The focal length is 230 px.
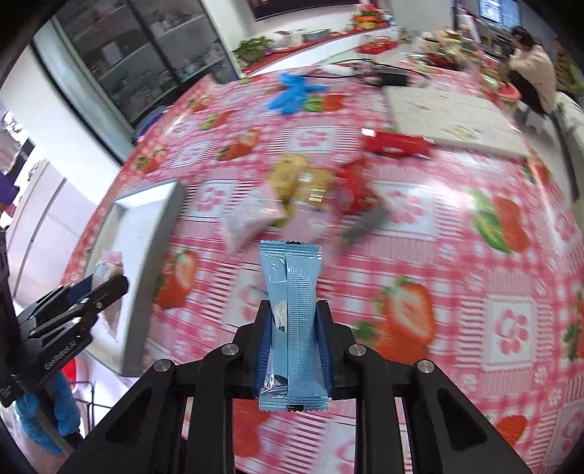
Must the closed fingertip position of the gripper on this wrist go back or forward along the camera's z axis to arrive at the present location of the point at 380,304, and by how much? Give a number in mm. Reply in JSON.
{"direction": "forward", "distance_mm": 50}

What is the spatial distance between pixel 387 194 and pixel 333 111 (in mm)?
209

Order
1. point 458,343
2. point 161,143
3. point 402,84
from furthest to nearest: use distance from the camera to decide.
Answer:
point 161,143 → point 402,84 → point 458,343

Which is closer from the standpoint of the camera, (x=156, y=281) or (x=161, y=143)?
(x=156, y=281)

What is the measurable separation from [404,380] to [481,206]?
0.757 feet

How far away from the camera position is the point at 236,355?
0.073 meters

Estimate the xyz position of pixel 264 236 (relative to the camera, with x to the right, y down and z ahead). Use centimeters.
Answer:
(-3.2, -1.4, 24.3)

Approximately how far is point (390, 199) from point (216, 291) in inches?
8.28

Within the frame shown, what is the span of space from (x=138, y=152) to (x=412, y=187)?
1.796 ft

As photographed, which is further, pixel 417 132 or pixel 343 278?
pixel 417 132

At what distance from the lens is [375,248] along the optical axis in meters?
0.203

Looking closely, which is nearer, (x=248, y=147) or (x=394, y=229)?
(x=394, y=229)

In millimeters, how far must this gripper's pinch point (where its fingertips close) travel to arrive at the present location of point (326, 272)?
83

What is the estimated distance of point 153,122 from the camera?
940mm

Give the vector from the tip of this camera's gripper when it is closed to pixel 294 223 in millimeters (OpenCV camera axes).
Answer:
(-1, -61, 85)

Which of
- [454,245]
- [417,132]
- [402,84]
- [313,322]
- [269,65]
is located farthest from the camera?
[269,65]

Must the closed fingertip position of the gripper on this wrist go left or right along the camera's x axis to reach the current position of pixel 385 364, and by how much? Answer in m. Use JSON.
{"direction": "right", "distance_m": 0.031}

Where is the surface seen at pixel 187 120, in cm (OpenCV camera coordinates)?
(-28.8, -34.8, 48.6)

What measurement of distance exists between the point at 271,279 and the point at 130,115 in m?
1.709

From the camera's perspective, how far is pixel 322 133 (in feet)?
0.996

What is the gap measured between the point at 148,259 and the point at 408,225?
11.83 inches

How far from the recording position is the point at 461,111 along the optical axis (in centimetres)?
24.9

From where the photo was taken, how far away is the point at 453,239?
183 millimetres

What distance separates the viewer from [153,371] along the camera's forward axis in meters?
0.060

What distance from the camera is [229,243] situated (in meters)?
0.251

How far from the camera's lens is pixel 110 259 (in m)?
0.150

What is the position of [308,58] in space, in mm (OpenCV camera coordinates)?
(144, -1882, 1618)
